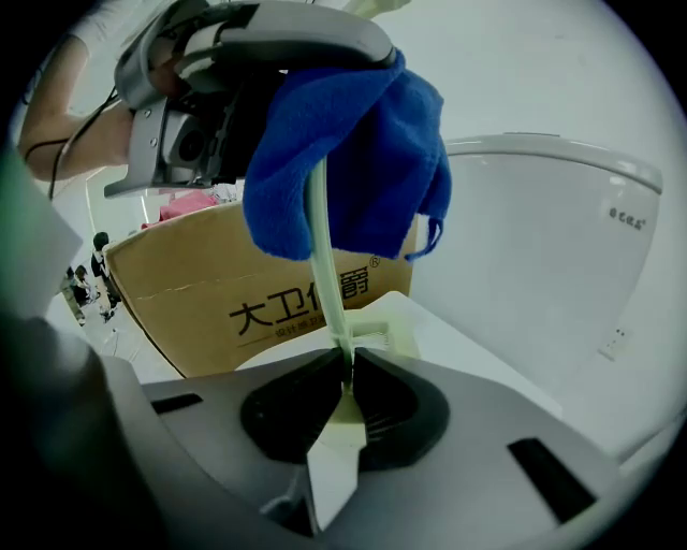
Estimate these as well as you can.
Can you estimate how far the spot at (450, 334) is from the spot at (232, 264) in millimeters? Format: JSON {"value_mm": 396}
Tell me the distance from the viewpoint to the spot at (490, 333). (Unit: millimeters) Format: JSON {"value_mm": 203}
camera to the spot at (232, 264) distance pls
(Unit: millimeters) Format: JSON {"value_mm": 262}
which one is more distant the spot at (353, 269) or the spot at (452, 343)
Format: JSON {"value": "spot at (353, 269)"}
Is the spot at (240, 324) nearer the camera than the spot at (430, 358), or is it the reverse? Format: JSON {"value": "spot at (430, 358)"}
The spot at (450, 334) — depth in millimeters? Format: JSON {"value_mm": 226}
